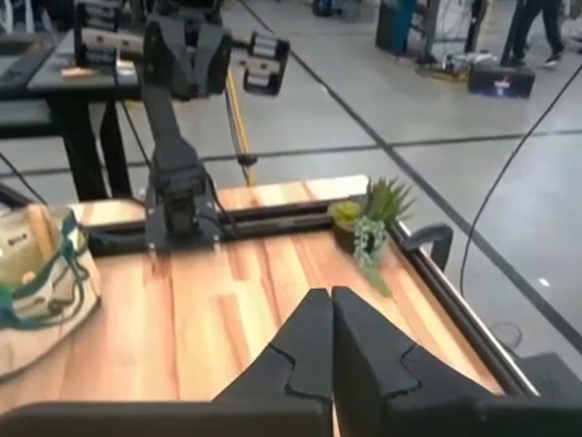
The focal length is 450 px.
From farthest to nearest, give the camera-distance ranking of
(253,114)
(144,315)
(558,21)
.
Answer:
(558,21)
(253,114)
(144,315)

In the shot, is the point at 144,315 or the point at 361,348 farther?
the point at 144,315

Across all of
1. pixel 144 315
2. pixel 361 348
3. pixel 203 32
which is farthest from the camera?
pixel 144 315

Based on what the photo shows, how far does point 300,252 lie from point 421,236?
0.681 ft

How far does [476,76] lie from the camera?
4198mm

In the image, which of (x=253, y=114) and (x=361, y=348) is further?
(x=253, y=114)

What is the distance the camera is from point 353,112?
3766 millimetres

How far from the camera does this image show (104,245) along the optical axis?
744mm

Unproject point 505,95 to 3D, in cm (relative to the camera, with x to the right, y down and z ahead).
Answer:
(196.3, -111.7, 417.3)

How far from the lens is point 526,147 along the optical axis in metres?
3.273

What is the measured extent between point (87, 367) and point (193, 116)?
3.249 meters

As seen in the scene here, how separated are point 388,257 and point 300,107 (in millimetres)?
3213

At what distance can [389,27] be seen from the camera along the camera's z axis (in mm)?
5155

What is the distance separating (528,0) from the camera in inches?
178.46

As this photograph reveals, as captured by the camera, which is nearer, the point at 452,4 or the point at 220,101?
the point at 220,101

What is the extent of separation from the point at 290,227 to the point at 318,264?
0.100m

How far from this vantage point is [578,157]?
3.159m

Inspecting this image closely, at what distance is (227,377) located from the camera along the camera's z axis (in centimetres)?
56.0

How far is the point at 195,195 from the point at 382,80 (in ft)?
13.447

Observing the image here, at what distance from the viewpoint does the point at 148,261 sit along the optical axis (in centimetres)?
74.5

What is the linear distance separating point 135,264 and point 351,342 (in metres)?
0.712

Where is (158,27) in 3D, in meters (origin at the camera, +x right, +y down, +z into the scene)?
(-0.108, -0.156, 0.371)

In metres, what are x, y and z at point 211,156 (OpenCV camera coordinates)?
(-0.530, -0.415, 3.044)
